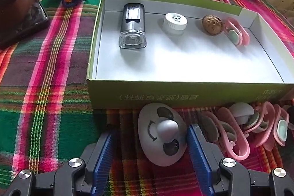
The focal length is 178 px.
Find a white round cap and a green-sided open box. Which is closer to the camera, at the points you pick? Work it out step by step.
White round cap: at (175, 23), depth ~ 19.0 cm
Green-sided open box: at (192, 93), depth ~ 12.8 cm
Depths: 12.8 < 19.0
Closer to the camera: green-sided open box
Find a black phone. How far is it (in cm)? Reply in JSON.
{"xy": [20, 14], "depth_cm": 17.9}
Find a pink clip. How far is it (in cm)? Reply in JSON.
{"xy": [236, 31], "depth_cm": 21.5}
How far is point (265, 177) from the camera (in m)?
0.065
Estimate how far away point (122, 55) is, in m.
0.172
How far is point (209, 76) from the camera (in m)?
0.177
